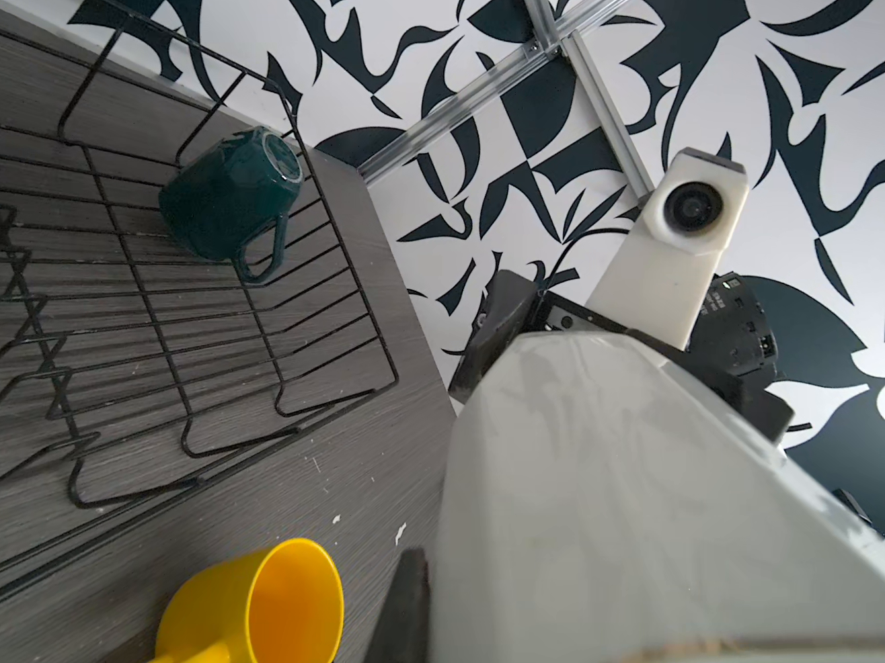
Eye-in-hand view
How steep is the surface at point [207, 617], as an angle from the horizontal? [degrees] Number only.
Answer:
88
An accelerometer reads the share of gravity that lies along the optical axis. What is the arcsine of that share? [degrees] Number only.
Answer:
22
